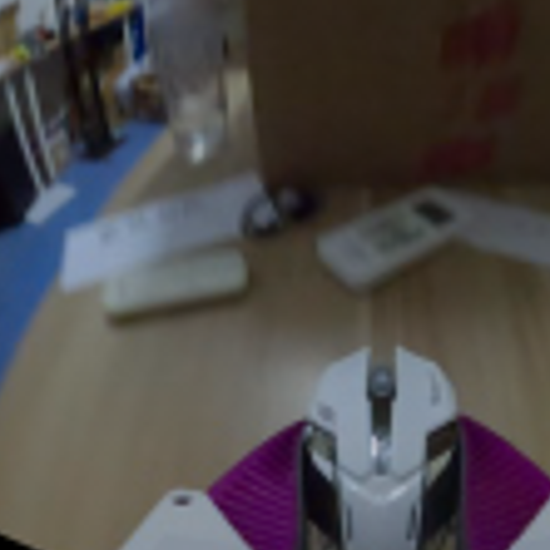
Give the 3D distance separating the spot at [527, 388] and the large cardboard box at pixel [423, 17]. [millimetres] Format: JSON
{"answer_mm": 295}
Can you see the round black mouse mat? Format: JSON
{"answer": false}
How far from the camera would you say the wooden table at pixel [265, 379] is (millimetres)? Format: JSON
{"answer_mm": 273}
